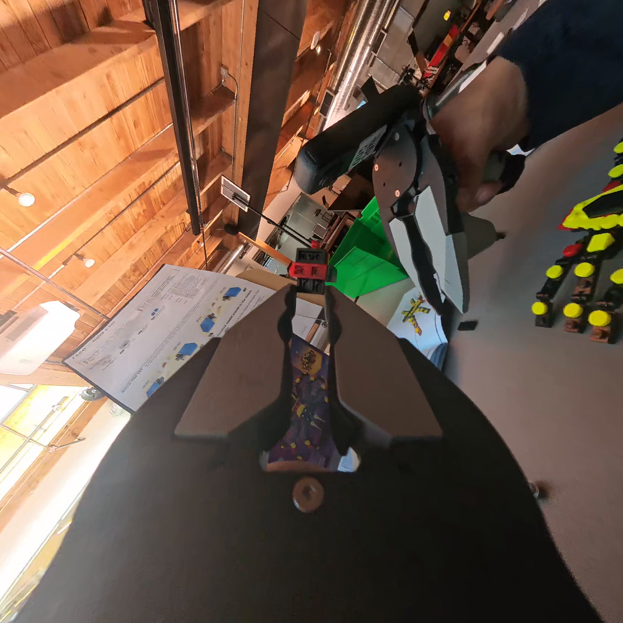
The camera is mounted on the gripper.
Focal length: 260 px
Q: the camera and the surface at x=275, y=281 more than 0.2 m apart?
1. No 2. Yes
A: 2
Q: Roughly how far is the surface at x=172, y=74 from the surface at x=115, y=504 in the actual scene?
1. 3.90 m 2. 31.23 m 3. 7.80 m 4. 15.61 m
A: 1
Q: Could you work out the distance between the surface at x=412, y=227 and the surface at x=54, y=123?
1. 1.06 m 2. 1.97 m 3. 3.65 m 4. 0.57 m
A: 3
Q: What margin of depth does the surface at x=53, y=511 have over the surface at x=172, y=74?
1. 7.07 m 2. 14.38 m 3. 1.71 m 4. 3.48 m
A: 3
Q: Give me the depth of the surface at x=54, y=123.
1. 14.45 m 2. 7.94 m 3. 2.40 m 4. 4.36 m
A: 3
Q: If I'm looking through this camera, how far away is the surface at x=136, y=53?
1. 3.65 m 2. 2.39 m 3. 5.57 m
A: 2
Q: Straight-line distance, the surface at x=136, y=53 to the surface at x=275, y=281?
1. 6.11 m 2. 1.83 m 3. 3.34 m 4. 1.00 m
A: 3
